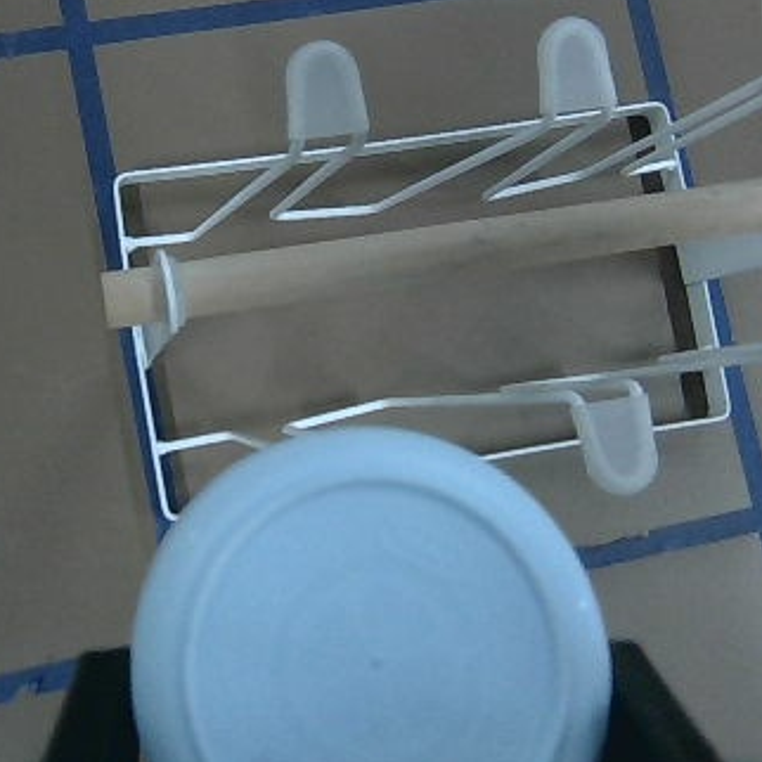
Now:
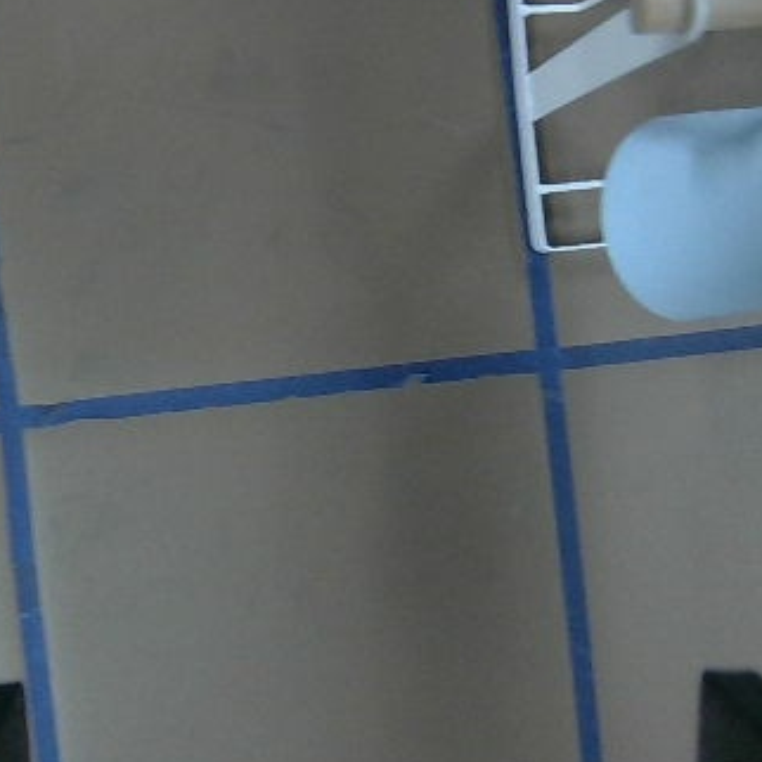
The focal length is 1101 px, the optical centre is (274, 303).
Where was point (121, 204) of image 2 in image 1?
out of view
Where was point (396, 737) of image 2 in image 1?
out of view
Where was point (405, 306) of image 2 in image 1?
[13, 601]
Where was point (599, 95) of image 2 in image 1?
[230, 332]
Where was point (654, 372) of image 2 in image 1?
hidden
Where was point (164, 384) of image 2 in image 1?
out of view
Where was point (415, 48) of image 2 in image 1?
[10, 293]
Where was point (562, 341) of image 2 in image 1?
hidden
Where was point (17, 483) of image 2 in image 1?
out of view
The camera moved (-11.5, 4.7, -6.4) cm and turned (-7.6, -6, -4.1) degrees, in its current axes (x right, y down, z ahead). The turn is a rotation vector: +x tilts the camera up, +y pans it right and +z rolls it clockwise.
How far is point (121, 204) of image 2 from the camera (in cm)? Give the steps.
Same point in image 1: out of view, so can't triangulate
Estimated depth: about 47.7 cm
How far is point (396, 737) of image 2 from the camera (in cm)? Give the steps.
Same point in image 1: out of view, so can't triangulate
Estimated depth: about 48.3 cm
